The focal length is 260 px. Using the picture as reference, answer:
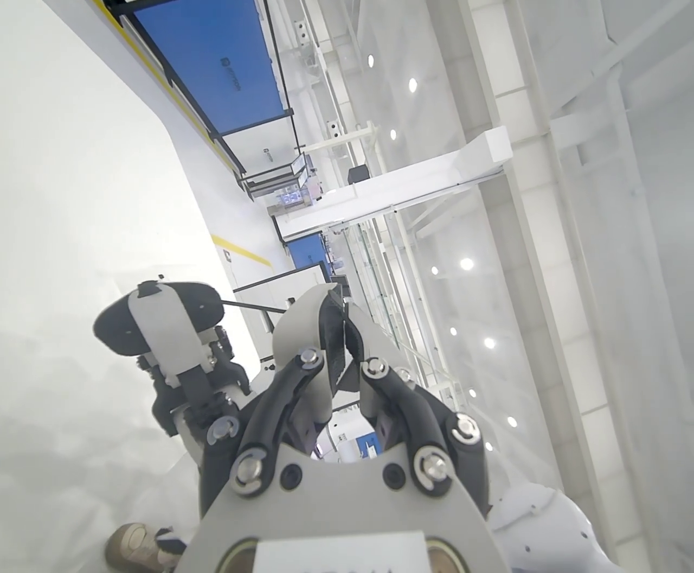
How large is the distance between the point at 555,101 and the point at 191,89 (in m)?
3.68

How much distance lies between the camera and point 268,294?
996 millimetres

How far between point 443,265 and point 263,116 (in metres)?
3.75

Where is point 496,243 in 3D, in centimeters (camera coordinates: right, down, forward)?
(217.4, -84.2, 348.4)

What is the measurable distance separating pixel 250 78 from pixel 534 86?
315.5cm

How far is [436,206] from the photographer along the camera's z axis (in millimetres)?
4410

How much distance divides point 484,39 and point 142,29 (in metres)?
3.45

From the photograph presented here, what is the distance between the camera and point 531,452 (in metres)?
3.92

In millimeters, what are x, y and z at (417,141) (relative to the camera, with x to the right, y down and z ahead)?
(1282, -2816, 4258)

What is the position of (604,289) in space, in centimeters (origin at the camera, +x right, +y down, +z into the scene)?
(283.9, -14.3, 262.4)

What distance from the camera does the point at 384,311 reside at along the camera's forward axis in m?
5.79

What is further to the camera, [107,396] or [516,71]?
[516,71]

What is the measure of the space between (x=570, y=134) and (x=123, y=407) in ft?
13.37

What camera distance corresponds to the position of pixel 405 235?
17.443ft

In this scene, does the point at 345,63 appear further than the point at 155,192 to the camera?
Yes

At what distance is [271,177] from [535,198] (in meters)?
3.32

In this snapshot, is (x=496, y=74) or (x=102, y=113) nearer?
(x=102, y=113)

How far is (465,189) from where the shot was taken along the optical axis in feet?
11.74

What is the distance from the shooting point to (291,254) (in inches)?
167.97

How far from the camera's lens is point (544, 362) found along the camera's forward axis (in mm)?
3390

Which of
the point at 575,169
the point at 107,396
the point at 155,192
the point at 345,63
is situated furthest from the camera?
the point at 345,63

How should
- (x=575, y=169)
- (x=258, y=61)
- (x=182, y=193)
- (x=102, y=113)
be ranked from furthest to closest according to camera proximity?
(x=575, y=169)
(x=258, y=61)
(x=182, y=193)
(x=102, y=113)

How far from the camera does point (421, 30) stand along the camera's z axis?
3.47 m
